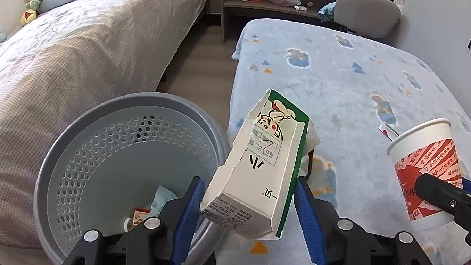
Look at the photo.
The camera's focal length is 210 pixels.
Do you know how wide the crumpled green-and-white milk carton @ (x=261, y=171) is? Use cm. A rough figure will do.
4 cm
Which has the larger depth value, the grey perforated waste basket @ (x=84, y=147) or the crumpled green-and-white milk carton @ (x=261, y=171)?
The grey perforated waste basket
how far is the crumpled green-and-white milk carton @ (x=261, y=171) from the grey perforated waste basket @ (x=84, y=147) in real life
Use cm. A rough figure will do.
30 cm
